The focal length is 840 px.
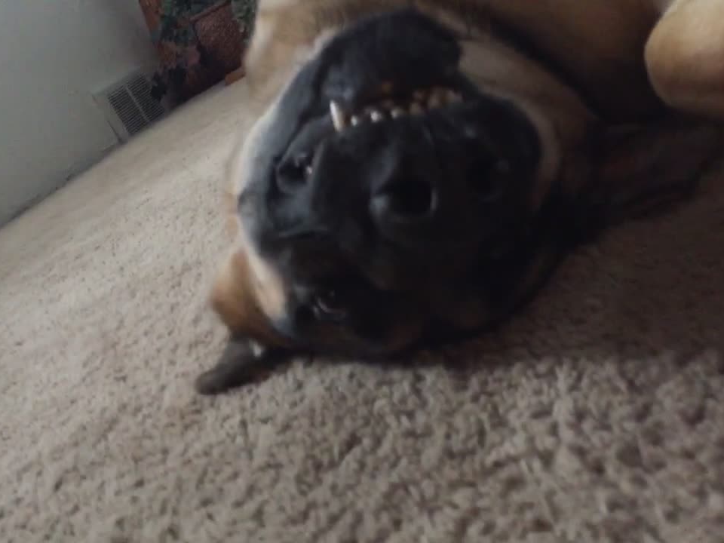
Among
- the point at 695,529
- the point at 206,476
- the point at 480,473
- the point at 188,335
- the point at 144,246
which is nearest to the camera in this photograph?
the point at 695,529

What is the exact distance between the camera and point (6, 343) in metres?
1.60

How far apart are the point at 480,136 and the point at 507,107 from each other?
101 mm

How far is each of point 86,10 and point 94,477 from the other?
3298 millimetres

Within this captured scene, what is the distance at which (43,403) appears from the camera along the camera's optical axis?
126cm

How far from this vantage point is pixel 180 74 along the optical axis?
3.92 metres

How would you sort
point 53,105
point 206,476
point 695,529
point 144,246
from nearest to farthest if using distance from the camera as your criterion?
point 695,529
point 206,476
point 144,246
point 53,105

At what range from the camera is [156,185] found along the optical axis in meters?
2.26

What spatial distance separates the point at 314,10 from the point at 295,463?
1.98 ft

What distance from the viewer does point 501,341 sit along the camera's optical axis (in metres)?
0.94

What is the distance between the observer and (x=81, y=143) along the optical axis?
12.1 feet

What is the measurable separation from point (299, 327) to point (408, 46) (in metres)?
0.35

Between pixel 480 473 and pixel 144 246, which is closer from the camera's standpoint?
pixel 480 473

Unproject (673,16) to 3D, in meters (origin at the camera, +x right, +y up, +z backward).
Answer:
(0.33, 0.27, -0.90)

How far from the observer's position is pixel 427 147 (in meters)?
0.79

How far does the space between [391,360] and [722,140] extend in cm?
47

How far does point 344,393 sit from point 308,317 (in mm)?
97

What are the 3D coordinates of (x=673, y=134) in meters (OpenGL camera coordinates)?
(0.36, 0.16, -0.97)

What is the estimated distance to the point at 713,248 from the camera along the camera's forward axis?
2.98 ft

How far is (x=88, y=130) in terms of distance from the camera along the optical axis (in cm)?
372

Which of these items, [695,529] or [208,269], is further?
[208,269]

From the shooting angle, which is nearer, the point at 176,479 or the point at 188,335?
the point at 176,479

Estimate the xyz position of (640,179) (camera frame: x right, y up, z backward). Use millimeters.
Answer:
(328, 109, -991)
